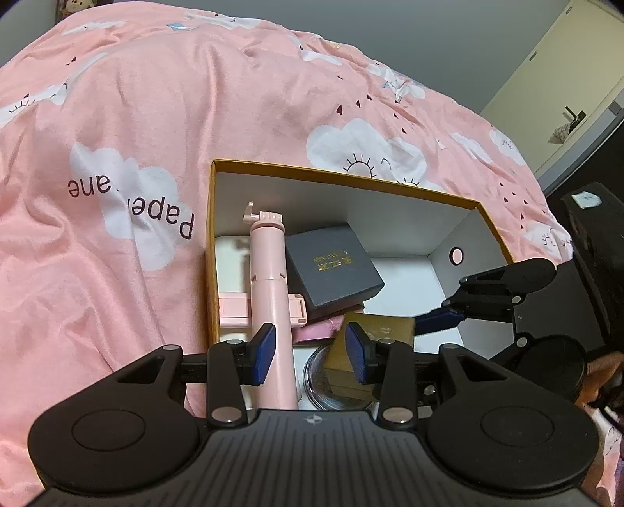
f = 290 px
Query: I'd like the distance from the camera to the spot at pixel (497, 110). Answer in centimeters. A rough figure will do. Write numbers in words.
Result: one hundred eighty-six centimetres
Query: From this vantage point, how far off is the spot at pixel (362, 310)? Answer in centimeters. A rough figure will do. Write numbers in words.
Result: twenty-eight centimetres
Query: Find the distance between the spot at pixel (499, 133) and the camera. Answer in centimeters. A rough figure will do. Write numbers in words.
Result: eighty-eight centimetres
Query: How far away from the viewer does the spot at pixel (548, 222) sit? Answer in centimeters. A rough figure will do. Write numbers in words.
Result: fifty-five centimetres
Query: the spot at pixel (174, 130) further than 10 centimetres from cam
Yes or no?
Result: yes
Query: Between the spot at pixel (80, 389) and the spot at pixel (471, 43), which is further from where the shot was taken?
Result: the spot at pixel (471, 43)
